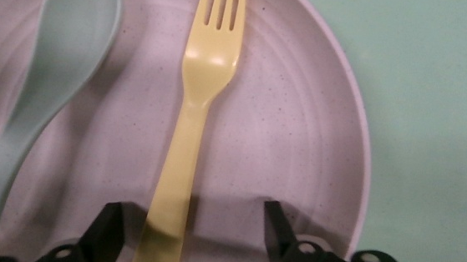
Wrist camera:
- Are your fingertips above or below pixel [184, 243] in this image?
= above
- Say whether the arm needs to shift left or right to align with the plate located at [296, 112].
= right
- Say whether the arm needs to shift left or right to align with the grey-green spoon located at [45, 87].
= left
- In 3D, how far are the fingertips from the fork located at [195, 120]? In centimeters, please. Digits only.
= 5.1
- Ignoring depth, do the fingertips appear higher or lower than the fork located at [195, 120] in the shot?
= lower
